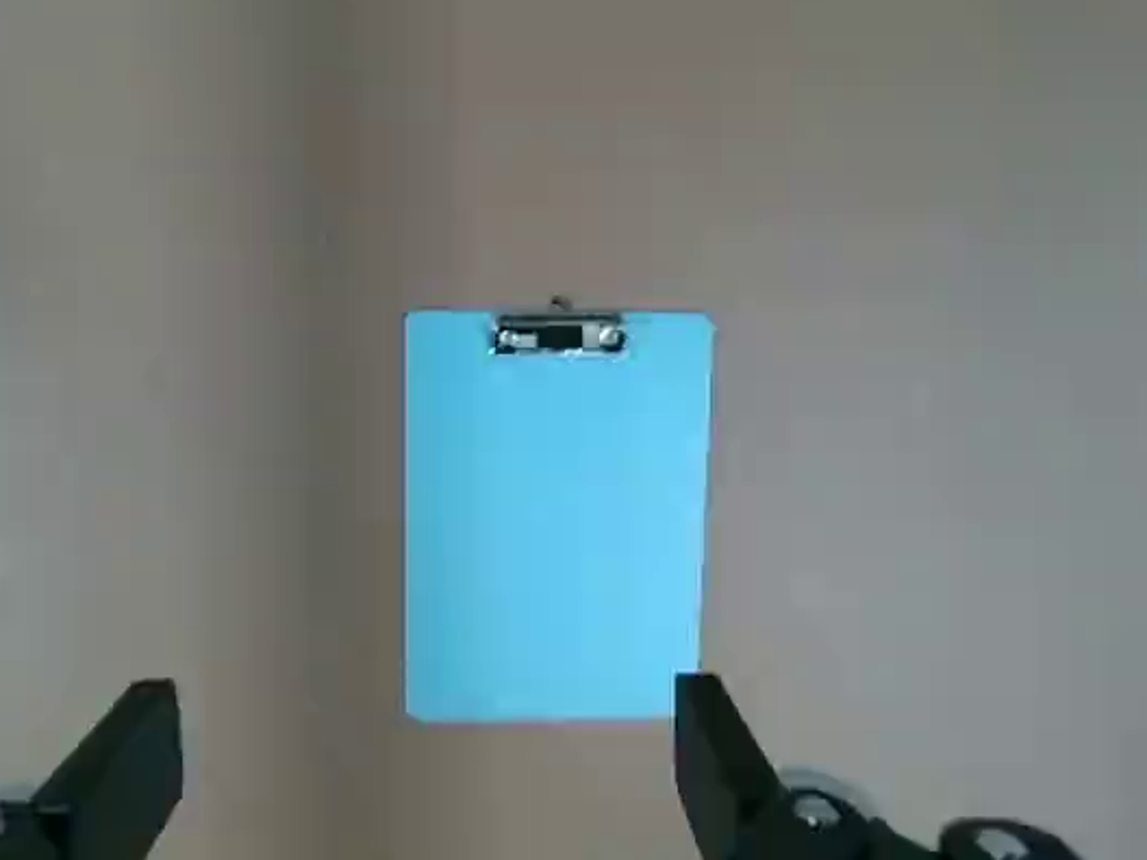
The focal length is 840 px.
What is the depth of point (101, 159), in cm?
58.3
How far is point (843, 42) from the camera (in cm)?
58.9
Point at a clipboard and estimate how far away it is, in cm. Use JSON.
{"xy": [557, 426], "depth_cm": 61.6}
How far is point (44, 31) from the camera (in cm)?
57.3
